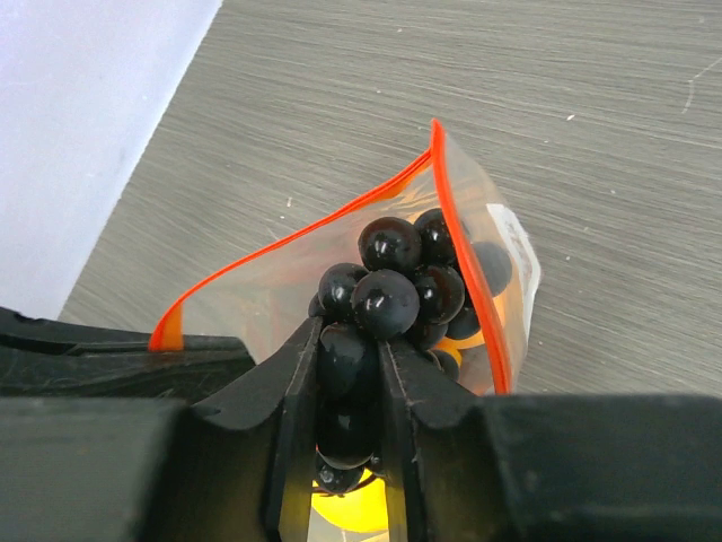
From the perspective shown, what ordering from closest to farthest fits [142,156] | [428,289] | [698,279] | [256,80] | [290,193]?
[428,289], [698,279], [290,193], [256,80], [142,156]

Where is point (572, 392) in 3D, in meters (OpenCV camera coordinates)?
(0.161, 0.086, 0.325)

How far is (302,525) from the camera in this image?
108mm

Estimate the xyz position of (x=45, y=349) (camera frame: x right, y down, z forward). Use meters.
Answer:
(-0.097, 0.023, 0.138)

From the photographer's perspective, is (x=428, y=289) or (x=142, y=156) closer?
(x=428, y=289)

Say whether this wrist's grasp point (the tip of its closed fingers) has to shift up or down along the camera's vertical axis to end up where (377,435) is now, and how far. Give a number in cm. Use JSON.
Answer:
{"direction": "down", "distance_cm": 2.6}

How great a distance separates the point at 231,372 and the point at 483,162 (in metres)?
0.303

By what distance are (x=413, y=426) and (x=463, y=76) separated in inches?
16.59

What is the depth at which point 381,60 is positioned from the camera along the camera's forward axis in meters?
0.459

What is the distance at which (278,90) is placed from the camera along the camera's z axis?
1.650ft

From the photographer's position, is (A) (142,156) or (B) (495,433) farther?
(A) (142,156)

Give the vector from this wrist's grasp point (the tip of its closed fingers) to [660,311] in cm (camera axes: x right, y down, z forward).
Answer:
(22.2, 0.7, 16.6)

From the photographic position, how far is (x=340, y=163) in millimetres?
448

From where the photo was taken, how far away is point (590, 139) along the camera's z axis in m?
0.362

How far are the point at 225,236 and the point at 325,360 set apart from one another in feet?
1.275

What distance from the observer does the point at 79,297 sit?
545 millimetres

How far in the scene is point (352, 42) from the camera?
1.572ft

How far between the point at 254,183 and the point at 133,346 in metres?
0.353

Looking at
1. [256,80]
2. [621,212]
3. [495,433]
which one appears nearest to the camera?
[495,433]

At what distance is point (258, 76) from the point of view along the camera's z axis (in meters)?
0.519

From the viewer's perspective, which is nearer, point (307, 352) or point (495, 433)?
point (495, 433)

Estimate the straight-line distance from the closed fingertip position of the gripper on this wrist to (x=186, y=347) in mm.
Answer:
66

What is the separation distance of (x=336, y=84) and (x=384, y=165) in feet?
0.389

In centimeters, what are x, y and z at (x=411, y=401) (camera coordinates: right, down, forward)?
(1.0, 2.3, 8.0)

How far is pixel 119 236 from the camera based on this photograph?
544 mm

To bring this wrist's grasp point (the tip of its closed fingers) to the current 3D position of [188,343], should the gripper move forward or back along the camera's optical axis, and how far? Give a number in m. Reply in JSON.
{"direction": "forward", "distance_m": 0.023}

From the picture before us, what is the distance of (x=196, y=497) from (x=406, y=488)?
0.039m
